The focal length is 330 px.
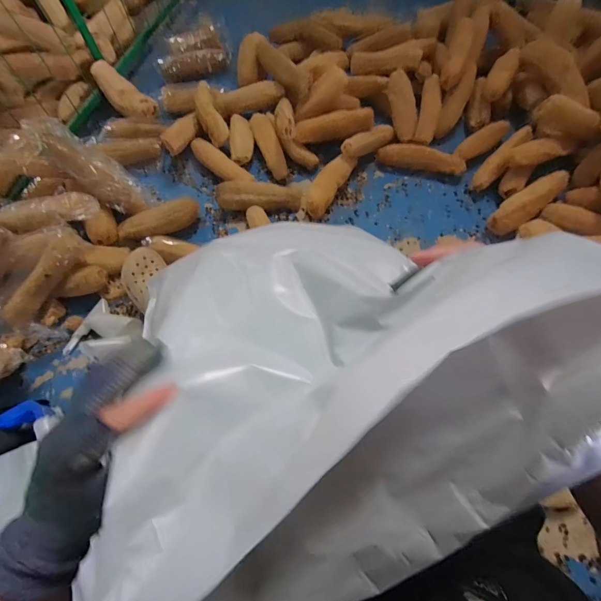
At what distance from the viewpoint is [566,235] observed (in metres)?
0.20

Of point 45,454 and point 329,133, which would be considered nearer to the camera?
point 45,454

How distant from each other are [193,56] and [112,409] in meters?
1.39

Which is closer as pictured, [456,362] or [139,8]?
[456,362]

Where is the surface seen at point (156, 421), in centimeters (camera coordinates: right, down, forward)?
(-10.3, 8.7, 23.9)

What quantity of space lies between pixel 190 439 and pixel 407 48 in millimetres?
1322

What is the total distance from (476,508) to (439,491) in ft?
0.06

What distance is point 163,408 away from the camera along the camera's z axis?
0.805ft

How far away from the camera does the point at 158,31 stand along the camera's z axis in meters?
1.40

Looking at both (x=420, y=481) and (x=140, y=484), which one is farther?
(x=140, y=484)

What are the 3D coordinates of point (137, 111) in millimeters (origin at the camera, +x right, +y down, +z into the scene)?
(-543, -629, 1108)

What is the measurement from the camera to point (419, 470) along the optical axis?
0.19 meters

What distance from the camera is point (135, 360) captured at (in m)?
0.26

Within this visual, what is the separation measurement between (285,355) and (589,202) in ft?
3.47

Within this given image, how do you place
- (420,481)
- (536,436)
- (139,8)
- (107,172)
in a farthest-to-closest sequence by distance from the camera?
(139,8), (107,172), (420,481), (536,436)

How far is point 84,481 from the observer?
0.22m

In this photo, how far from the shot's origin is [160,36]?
1376 millimetres

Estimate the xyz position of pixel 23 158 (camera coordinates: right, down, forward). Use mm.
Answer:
(-744, -381, 893)

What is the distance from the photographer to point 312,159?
1.03m

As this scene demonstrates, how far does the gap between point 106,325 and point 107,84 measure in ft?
2.75

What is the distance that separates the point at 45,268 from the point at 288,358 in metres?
0.81

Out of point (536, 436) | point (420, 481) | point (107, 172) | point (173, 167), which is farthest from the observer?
point (173, 167)

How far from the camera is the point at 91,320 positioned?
0.86 metres
